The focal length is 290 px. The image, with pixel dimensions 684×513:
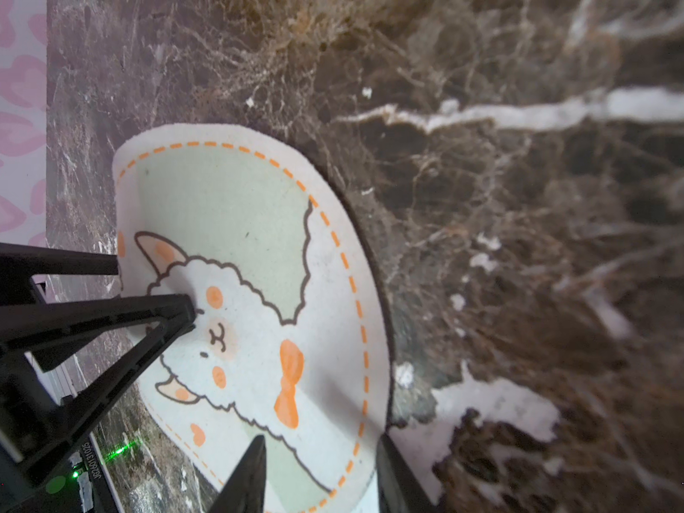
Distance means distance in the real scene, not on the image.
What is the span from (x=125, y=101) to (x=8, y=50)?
302 millimetres

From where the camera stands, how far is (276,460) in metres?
0.13

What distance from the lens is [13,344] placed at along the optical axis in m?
0.09

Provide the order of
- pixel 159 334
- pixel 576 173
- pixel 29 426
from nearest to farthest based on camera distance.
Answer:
pixel 576 173 → pixel 29 426 → pixel 159 334

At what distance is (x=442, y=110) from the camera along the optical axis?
8.1cm

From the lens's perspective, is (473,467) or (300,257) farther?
(300,257)

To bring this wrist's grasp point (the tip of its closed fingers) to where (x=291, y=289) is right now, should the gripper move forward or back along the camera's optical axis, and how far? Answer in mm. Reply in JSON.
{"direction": "forward", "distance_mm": 18}

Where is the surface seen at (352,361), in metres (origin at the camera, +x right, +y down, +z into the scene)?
(0.003, 0.034, 0.101)

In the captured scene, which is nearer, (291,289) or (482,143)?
(482,143)

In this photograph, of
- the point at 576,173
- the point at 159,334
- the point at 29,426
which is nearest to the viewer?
the point at 576,173

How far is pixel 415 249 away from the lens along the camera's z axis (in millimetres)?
88

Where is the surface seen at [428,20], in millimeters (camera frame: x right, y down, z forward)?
(23, -60, 81)

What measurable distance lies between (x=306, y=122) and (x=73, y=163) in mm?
299

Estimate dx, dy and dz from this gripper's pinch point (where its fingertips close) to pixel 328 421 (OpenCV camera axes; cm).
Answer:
(0.2, 0.8, 1.4)

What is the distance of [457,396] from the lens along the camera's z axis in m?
0.09

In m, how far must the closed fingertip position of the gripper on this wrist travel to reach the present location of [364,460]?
0.02

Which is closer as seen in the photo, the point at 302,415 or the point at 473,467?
the point at 473,467

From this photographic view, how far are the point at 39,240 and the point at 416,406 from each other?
0.59 meters

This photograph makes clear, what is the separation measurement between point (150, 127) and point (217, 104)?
0.239 ft

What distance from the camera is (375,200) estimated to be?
0.09 metres

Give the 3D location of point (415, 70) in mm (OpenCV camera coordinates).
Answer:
(21, -50, 84)

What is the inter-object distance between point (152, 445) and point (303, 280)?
8.16 inches

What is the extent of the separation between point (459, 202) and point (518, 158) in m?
0.02

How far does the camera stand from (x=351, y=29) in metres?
0.09

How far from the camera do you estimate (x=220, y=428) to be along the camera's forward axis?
0.15 meters

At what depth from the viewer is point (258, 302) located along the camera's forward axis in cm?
12.3

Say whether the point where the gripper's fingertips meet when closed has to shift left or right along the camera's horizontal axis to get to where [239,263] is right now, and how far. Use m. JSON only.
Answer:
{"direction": "left", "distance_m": 0.040}
